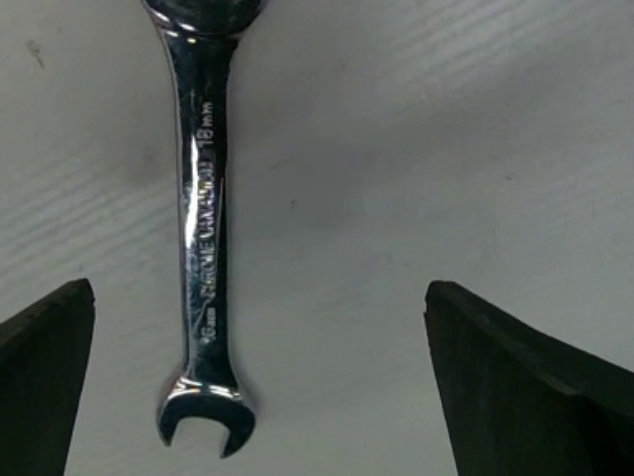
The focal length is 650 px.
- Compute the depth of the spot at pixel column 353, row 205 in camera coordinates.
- 183 mm
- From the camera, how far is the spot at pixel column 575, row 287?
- 204 mm
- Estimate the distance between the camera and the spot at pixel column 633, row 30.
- 167 mm
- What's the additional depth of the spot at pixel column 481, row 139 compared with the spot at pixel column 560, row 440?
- 91 mm
